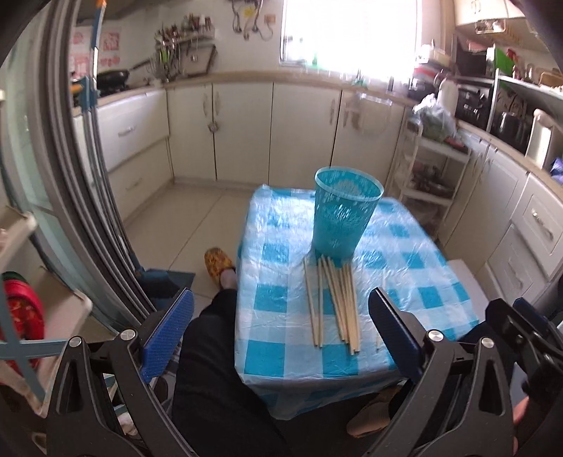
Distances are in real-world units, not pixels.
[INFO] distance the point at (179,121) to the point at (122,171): 51 cm
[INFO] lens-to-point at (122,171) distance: 93 cm
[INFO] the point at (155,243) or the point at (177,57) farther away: The point at (177,57)
